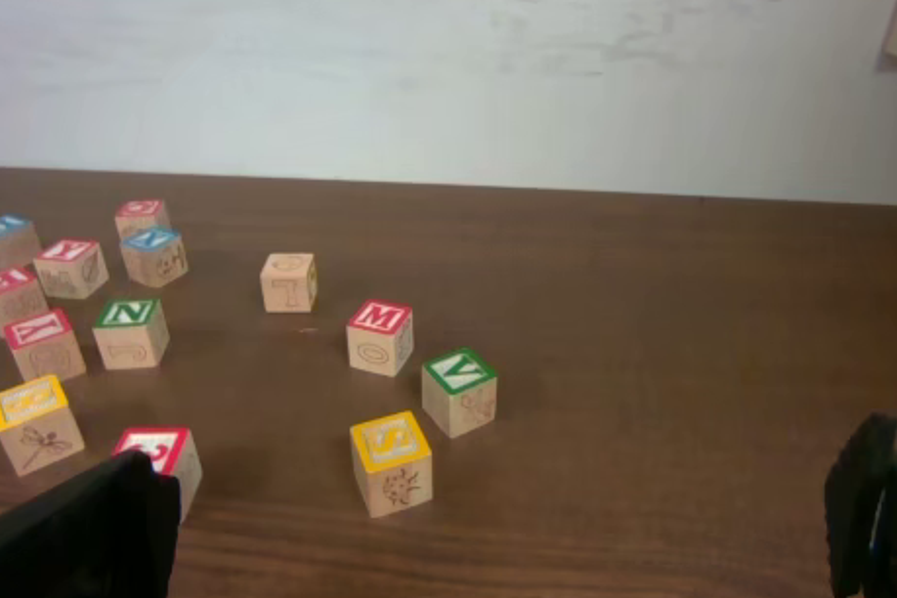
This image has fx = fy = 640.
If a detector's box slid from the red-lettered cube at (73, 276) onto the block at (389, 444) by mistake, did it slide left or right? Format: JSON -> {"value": "right"}
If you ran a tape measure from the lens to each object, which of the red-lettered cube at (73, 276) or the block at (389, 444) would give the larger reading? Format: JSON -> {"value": "the red-lettered cube"}
